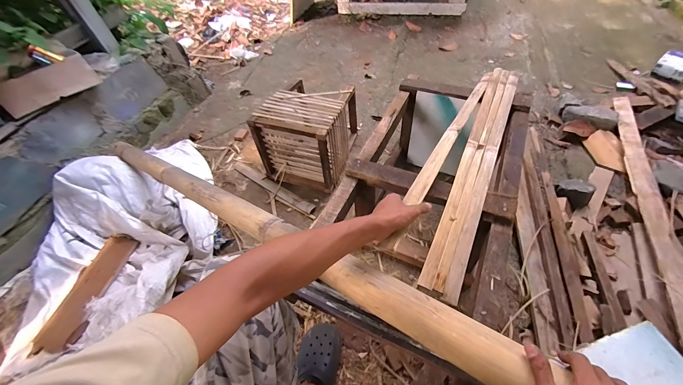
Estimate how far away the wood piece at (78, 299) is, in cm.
99.8
